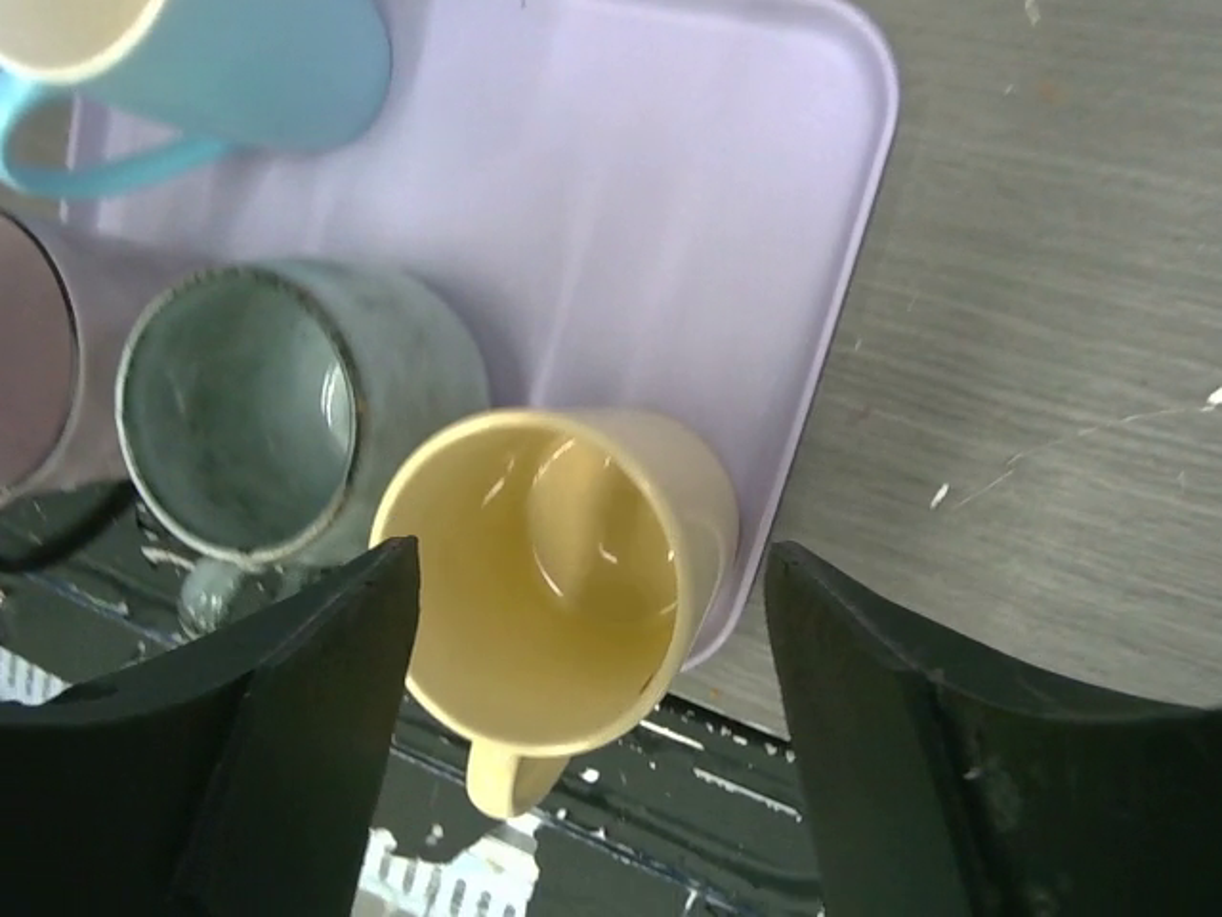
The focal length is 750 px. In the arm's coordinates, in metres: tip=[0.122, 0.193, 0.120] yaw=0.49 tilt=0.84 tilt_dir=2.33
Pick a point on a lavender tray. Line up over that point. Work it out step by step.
Lavender tray: at (631, 182)
Where the gripper would land: (691, 497)
Error right in the picture ~ -0.020 m
Error up in the picture ~ 0.106 m
Picture right, in the arm's axes = (cos(yaw), sin(yaw)) = (cos(0.49), sin(0.49)) = (0.882, 0.471)
Picture up, in the arm's axes = (-sin(yaw), cos(yaw)) = (-0.471, 0.882)
Move = error right * picture right + error up * picture up = -0.020 * (0.882, 0.471) + 0.106 * (-0.471, 0.882) = (-0.068, 0.084) m
New position = tip + move = (0.122, 0.193) + (-0.068, 0.084) = (0.054, 0.277) m
Length of the move = sqrt((-0.068)**2 + 0.084**2) = 0.108 m
Lined up to begin with (within 0.02 m)? 0.108 >= 0.02, so no
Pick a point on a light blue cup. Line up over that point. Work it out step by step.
Light blue cup: at (277, 75)
Where the gripper would land: (691, 497)
Error right in the picture ~ -0.112 m
Error up in the picture ~ 0.130 m
Picture right, in the arm's axes = (cos(yaw), sin(yaw)) = (cos(0.49), sin(0.49)) = (0.882, 0.471)
Picture up, in the arm's axes = (-sin(yaw), cos(yaw)) = (-0.471, 0.882)
Move = error right * picture right + error up * picture up = -0.112 * (0.882, 0.471) + 0.130 * (-0.471, 0.882) = (-0.160, 0.062) m
New position = tip + move = (0.122, 0.193) + (-0.160, 0.062) = (-0.038, 0.255) m
Length of the move = sqrt((-0.160)**2 + 0.062**2) = 0.172 m
Lined up to begin with (within 0.02 m)? 0.172 >= 0.02, so no
